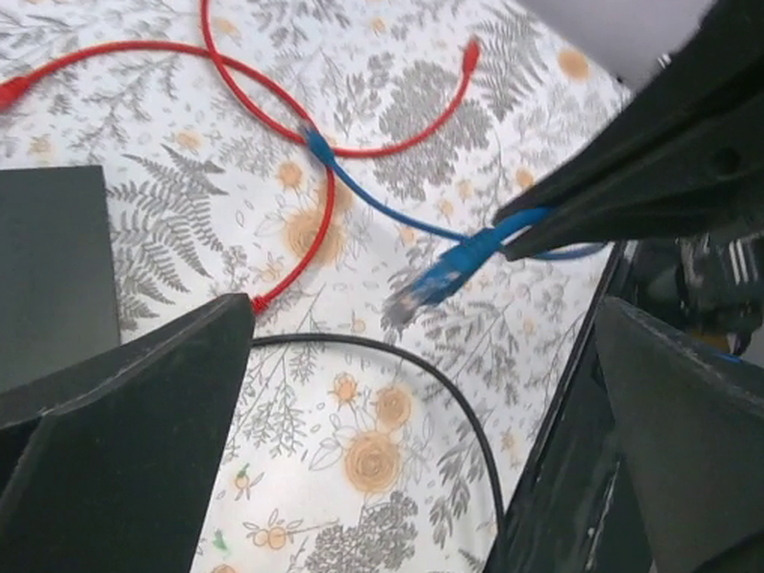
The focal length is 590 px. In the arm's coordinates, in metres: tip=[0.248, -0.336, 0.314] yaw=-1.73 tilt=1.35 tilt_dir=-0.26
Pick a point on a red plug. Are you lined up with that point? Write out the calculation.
Red plug: at (3, 97)
Spot straight below the gripper: (257, 442)
Offset right in the picture ≈ -0.201 m
Offset up in the picture ≈ 0.213 m
Picture right, in the arm's axes = (cos(yaw), sin(yaw)) = (cos(-1.73), sin(-1.73)) = (-0.159, -0.987)
Picture up, in the arm's axes = (-sin(yaw), cos(yaw)) = (0.987, -0.159)
Move = offset right × picture right + offset up × picture up = -0.201 × (-0.159, -0.987) + 0.213 × (0.987, -0.159) = (0.242, 0.165) m
New position = tip + move = (0.248, -0.336) + (0.242, 0.165) = (0.490, -0.171) m
Distance to move = √(0.242² + 0.165²) = 0.293 m
Lined up (within 0.02 m)? 0.293 ≥ 0.02, so no
